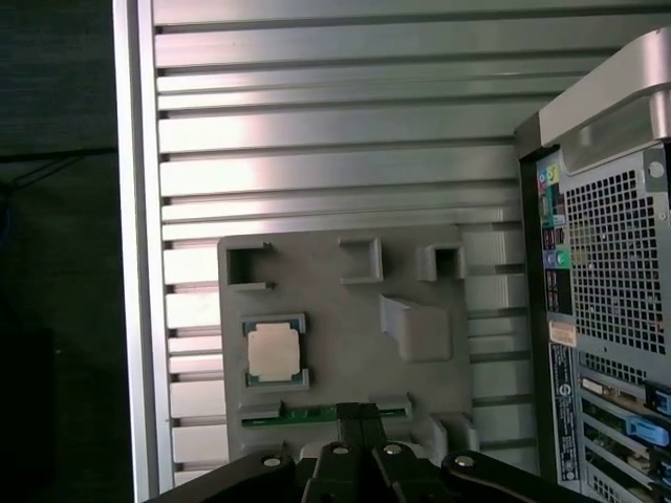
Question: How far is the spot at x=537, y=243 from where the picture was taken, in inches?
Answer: 14.3

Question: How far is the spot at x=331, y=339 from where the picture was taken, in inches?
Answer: 14.5

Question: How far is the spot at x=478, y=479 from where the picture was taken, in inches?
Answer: 3.9

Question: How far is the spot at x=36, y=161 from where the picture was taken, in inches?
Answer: 43.9

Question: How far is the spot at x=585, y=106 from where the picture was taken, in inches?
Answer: 10.6

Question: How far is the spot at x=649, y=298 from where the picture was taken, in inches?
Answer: 9.6

